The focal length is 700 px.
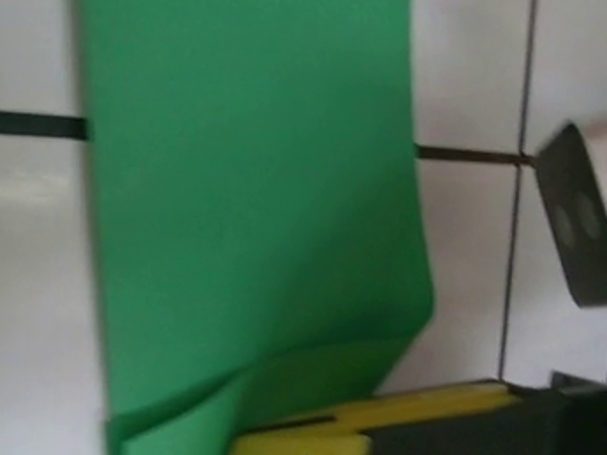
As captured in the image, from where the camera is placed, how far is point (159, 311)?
0.450ft

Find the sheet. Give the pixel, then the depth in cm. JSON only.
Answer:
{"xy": [255, 151], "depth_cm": 15.0}

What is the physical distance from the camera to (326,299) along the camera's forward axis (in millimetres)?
171

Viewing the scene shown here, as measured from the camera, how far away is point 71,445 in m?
0.127

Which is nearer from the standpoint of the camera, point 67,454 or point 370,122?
point 67,454

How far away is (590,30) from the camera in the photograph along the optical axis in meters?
0.258

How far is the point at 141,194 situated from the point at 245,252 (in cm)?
2.9

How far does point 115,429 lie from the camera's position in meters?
0.133

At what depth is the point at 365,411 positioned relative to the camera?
158 mm

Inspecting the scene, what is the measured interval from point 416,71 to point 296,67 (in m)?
0.045

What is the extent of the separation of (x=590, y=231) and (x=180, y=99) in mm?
92

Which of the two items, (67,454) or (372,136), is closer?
(67,454)

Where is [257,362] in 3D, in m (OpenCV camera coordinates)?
(-0.010, 0.031, 0.157)

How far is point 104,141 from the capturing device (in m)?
0.125

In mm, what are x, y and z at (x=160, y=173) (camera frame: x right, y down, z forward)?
(-27, -10, 134)

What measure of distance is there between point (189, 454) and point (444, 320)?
0.095 metres

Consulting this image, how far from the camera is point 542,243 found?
25.0 centimetres

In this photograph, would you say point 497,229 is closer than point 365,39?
No
